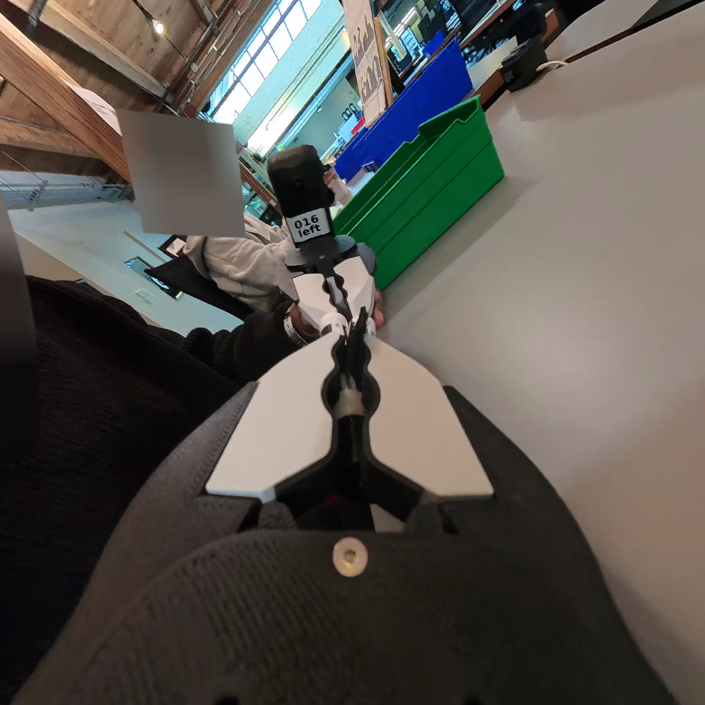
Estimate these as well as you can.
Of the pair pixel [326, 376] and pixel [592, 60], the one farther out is pixel [592, 60].
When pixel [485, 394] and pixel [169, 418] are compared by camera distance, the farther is pixel [169, 418].
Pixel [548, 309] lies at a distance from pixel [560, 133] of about 30.7 cm.
